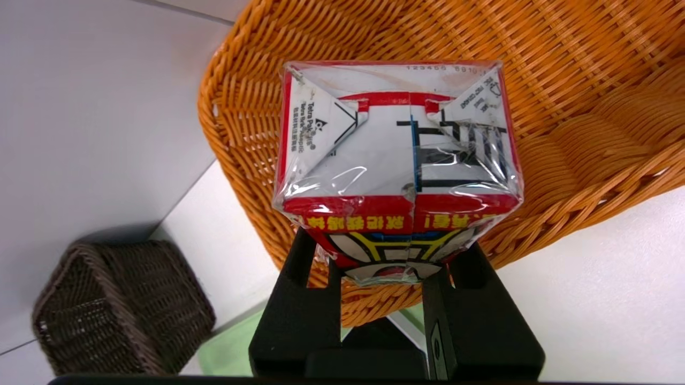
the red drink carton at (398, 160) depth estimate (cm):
6.1
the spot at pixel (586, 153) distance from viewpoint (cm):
16.5
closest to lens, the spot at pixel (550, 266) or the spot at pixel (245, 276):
spot at pixel (550, 266)
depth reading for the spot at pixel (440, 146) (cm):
6.2
